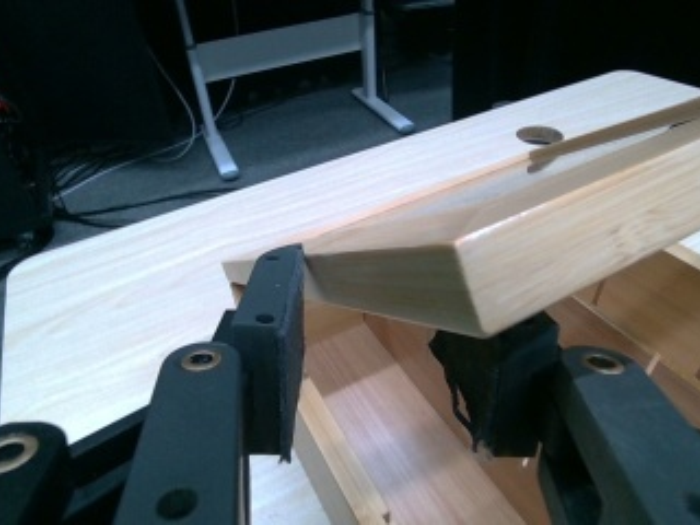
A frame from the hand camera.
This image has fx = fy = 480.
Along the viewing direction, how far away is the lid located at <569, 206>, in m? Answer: That's 0.069 m.
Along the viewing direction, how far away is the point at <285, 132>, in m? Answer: That's 2.121 m.
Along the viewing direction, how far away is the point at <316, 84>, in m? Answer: That's 2.500 m.
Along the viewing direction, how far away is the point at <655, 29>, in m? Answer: That's 1.153 m.
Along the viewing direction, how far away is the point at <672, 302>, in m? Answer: That's 0.269 m.
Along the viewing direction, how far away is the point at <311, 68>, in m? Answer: That's 2.446 m.
